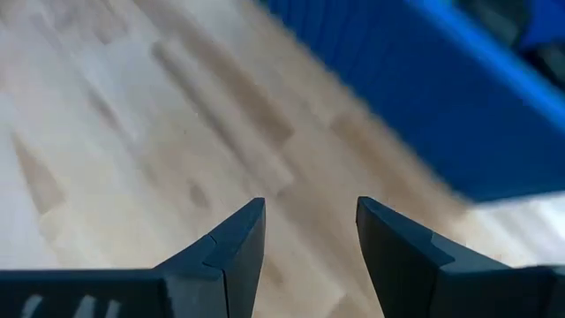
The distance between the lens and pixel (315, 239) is 35 centimetres.
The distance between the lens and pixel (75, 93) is 38 centimetres.
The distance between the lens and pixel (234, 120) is 40 centimetres.
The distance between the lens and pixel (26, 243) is 31 centimetres.
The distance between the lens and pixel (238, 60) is 43 centimetres.
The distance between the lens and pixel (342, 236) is 36 centimetres.
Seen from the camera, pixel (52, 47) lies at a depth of 40 centimetres.
